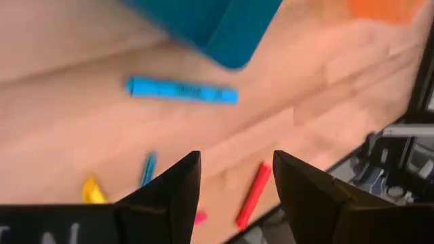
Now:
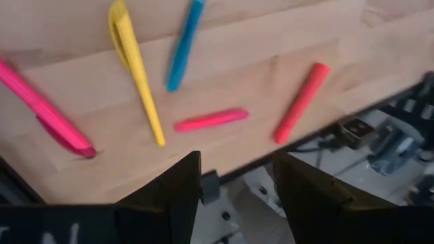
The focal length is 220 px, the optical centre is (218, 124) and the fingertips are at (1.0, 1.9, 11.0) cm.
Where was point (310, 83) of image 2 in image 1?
[259, 179]
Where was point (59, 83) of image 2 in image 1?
out of view
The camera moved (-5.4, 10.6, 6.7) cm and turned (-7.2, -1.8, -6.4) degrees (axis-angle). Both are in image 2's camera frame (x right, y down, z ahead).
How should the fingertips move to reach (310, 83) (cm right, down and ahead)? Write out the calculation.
Same point in image 1: (259, 179)
Lens distortion: small
Corrected for the turn = (259, 179) rotated by (7.2, 1.8, 6.4) degrees = (260, 155)
Disparity in y = 155 - 83 = 72 px
Pixels from centre = 155 - 124 = 31 px
Depth = (focal length × move down - pixels from centre × move ahead) / disparity = (220 × 10.6 - 31 × 6.7) / 72 = (2332 - 207.7) / 72 = 2124.3 / 72 = 29.5 cm
Right of the camera = (x - centre x) × depth / focal length = (310 - 218) × 29.5 / 220 = 12.3 cm
Down from the camera = (y - centre y) × depth / focal length = (83 - 124) × 29.5 / 220 = -5.5 cm
From the fingertips = (right, down, depth) - fingertips = (12.3, -5.5, 29.5) - (1.0, 1.9, 11.0) = (11.3, -7.4, 18.5) cm
Between the fingers? no
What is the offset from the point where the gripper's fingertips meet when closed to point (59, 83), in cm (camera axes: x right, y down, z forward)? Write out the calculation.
Same point in image 1: out of view, so can't triangulate
Depth by eye ≈ 17.6 cm
Right of the camera ≈ -12.9 cm
Down from the camera ≈ -3.3 cm
From the fingertips = (right, down, depth) - fingertips = (-12.9, -3.3, 17.6) - (1.0, 1.9, 11.0) = (-13.9, -5.2, 6.6) cm
Between the fingers? no
